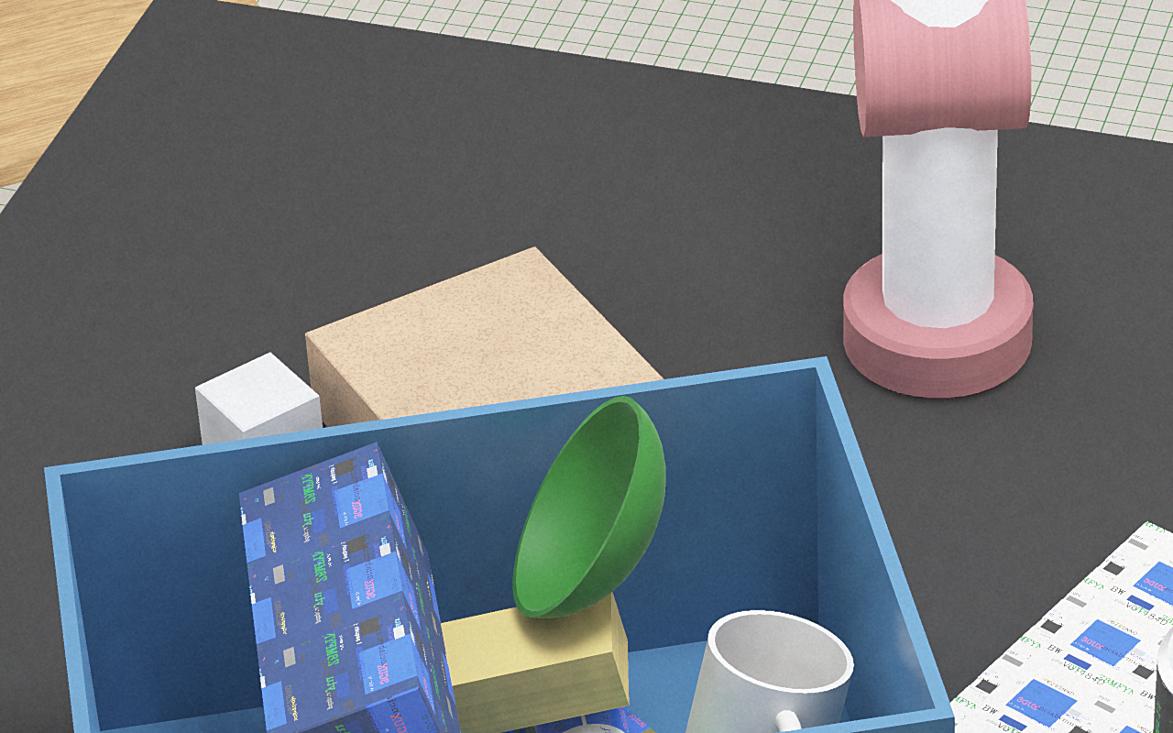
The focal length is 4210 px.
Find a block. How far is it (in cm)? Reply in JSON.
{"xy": [536, 667], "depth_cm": 194.5}
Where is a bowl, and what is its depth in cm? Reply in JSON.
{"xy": [591, 513], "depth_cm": 201.2}
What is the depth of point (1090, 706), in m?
2.060
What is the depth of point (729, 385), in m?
2.033
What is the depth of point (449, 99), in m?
2.524
